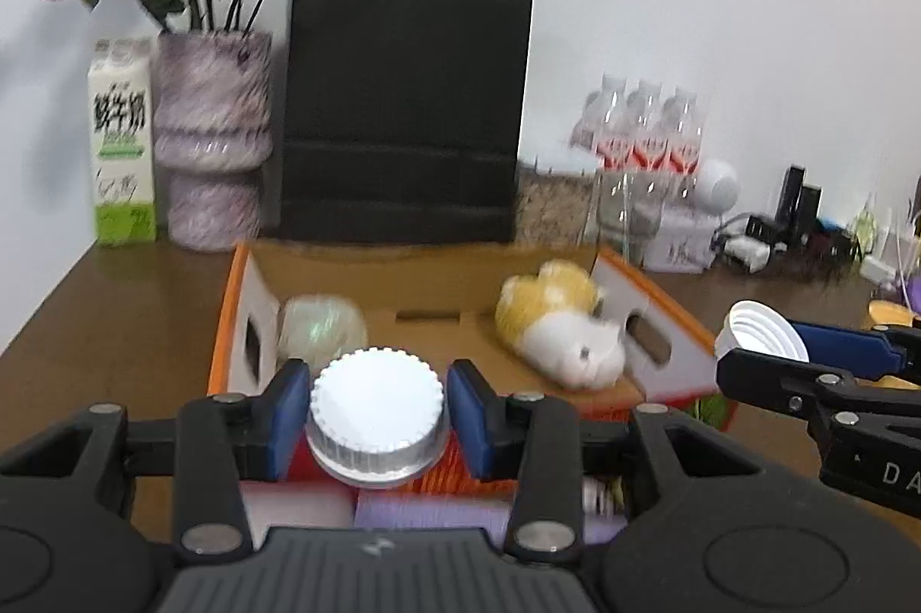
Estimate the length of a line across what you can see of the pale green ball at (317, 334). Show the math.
Physical size ≈ 6.4 cm
Edges: (278, 334), (367, 334)
Size in the image = 367 - 278 = 89 px
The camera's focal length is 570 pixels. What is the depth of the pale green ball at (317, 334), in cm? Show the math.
Distance = focal length * physical size / size in the image = 570 * 6.4 / 89 = 41.0 cm
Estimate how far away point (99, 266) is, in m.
0.56
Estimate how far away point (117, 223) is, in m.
0.61
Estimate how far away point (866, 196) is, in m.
0.82
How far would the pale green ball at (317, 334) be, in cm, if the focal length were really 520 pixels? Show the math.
Distance = focal length * physical size / size in the image = 520 * 6.4 / 89 = 37.4 cm
